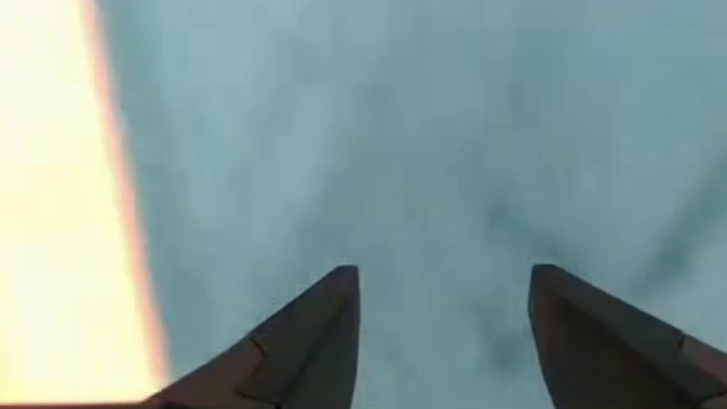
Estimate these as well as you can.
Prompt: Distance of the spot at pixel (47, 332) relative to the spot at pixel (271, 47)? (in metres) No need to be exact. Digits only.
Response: 0.11

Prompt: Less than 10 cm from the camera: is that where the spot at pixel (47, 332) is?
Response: No

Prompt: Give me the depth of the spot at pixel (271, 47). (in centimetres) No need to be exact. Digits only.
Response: 15

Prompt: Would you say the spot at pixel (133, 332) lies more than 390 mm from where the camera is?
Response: No

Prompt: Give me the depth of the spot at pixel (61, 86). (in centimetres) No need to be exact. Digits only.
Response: 17

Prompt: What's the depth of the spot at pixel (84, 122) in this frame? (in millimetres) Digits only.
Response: 165

